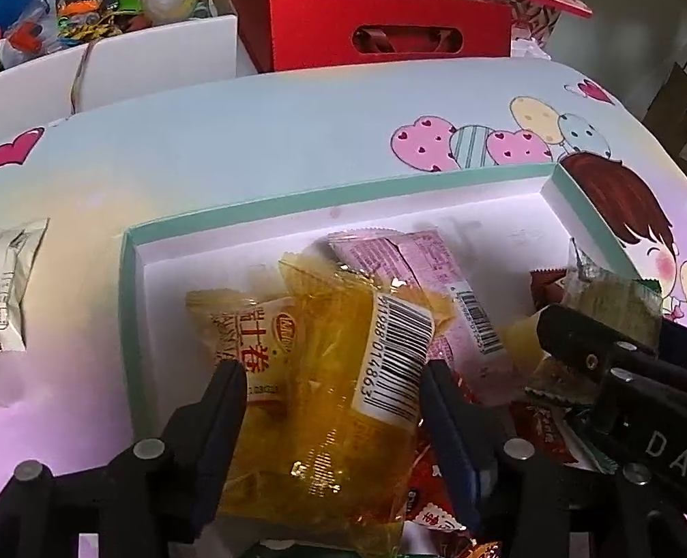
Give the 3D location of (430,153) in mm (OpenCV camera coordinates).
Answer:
(65, -92, 295)

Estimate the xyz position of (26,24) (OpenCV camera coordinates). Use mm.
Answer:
(-386, -309, 330)

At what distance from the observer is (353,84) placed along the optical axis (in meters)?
0.333

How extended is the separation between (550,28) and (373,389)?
0.729 metres

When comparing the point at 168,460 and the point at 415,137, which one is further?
the point at 415,137

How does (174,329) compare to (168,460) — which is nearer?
(168,460)

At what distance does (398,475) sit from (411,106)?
0.961 feet

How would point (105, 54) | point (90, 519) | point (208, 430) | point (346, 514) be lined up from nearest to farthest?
point (90, 519) < point (208, 430) < point (346, 514) < point (105, 54)

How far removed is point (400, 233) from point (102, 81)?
0.290 meters

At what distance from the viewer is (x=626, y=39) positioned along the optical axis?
91.9 centimetres

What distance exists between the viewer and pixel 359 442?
11.7 centimetres

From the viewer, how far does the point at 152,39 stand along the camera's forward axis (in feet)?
0.927

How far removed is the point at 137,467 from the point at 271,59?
15.59 inches

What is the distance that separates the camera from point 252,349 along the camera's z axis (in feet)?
0.517

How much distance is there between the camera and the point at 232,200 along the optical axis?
0.245 m

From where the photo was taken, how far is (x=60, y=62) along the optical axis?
0.255m

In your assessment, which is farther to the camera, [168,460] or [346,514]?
[346,514]

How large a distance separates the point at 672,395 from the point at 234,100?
0.325 meters

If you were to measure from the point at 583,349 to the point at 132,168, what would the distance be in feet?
0.887

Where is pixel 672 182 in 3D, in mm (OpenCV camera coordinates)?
(344, -96, 329)

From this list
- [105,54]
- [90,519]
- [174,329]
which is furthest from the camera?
[105,54]

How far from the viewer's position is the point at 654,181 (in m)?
0.319

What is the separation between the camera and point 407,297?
15.4 centimetres
